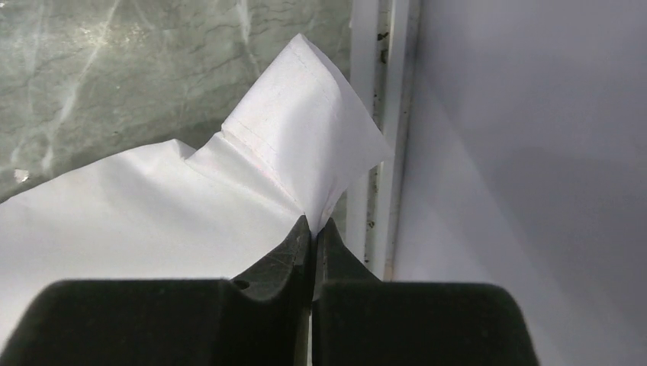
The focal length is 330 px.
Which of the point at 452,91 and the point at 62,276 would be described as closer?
the point at 452,91

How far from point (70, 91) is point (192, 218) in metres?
0.094

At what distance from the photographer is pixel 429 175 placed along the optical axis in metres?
0.212

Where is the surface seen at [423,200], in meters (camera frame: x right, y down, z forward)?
(0.064, 0.013, 0.225)

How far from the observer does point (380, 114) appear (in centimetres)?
21.7

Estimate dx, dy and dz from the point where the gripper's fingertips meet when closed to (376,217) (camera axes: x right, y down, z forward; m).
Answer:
(0.042, 0.009, 0.109)

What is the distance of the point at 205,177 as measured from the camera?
0.635 ft

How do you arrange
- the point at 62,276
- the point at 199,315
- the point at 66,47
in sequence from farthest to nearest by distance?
the point at 62,276
the point at 66,47
the point at 199,315

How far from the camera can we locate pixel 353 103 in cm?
15.3

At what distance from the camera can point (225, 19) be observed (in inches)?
6.74

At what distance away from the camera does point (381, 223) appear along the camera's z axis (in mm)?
262

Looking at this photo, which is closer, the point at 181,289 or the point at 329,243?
the point at 181,289

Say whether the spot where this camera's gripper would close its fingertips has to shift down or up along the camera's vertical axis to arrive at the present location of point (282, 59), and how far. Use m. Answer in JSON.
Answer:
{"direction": "up", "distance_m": 0.078}

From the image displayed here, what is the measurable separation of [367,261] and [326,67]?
6.93 inches

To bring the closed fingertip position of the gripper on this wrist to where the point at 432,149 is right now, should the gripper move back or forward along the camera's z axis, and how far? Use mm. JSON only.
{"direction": "forward", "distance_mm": 54}

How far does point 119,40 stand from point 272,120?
0.091 metres

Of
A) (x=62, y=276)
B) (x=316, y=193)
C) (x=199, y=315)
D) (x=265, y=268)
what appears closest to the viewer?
(x=199, y=315)

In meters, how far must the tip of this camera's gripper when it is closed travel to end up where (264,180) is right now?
0.053

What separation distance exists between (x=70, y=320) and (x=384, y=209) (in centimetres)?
23.6

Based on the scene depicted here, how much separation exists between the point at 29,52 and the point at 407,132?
217 millimetres

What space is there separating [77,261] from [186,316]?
0.232 meters

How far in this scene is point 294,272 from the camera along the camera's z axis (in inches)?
3.26

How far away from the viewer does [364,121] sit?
15.7 cm

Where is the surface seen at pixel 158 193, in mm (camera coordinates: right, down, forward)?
(-103, 7, 198)

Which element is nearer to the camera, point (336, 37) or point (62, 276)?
point (336, 37)

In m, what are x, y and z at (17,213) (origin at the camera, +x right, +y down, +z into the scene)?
(-0.189, 0.020, 0.198)

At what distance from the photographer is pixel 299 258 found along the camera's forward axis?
92 millimetres
